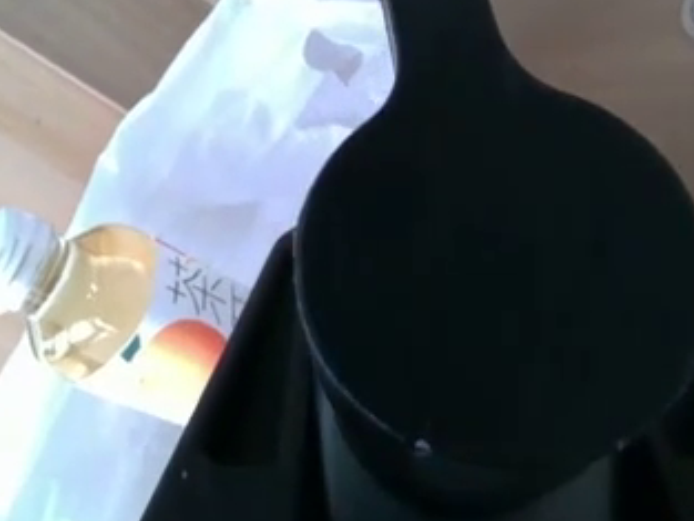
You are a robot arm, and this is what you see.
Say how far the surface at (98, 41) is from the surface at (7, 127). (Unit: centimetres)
11.5 centimetres
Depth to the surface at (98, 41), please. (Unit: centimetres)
68.4 centimetres
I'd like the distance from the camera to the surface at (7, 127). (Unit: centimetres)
66.5 centimetres
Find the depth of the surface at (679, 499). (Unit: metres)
0.074 metres
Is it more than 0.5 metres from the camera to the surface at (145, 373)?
no
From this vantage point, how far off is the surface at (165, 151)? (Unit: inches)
12.5 inches
